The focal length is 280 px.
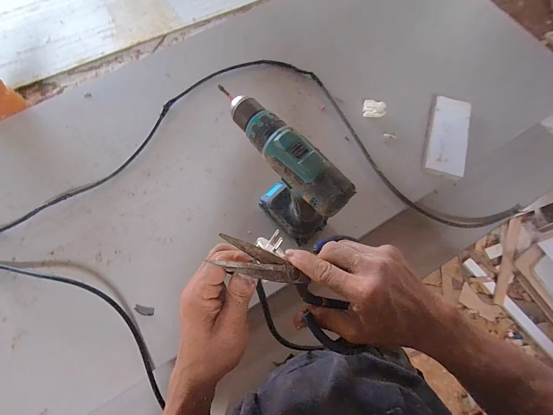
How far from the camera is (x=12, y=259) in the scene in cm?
50.4

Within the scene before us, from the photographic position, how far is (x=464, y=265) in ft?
4.188

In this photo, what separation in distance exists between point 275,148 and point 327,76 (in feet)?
1.309

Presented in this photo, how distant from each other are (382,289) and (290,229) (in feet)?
0.771

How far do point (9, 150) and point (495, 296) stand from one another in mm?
1700

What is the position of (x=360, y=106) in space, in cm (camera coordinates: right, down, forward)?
(17.6, -21.2, 59.6)

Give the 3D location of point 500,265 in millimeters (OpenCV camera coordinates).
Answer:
(993, 259, 1257)

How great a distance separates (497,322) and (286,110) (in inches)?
51.39

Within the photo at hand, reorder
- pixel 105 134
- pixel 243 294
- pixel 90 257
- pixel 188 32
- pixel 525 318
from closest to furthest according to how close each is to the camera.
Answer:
pixel 243 294 < pixel 90 257 < pixel 105 134 < pixel 188 32 < pixel 525 318

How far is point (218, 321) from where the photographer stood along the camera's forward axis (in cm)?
25.7

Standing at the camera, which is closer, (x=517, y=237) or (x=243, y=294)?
(x=243, y=294)

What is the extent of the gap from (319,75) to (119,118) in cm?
44.0

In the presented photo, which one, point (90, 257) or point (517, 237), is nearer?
point (90, 257)

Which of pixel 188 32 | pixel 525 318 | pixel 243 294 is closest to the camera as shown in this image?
pixel 243 294

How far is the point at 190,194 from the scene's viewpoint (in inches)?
21.48

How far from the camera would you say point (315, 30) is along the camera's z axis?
664mm

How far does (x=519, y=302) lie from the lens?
123.3 centimetres

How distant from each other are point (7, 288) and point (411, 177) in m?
0.760

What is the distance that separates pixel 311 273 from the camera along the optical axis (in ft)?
0.890

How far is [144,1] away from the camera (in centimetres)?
76.6

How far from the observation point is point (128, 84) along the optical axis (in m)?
0.618

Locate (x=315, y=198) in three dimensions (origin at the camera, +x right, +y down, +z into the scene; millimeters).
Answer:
(43, -10, 315)

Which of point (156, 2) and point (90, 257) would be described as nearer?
point (90, 257)
